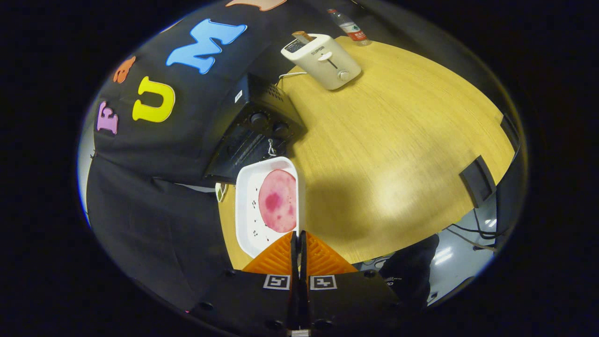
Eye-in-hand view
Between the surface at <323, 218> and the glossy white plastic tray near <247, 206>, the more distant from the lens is the surface at <323, 218>.
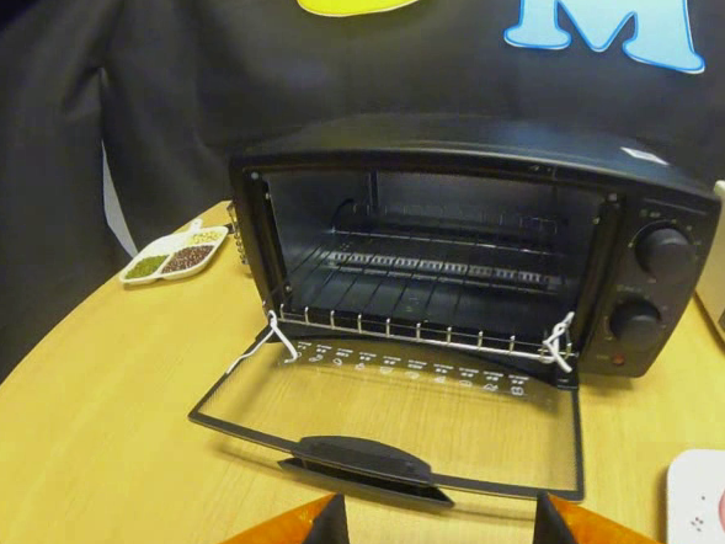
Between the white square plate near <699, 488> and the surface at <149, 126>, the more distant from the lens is the surface at <149, 126>.
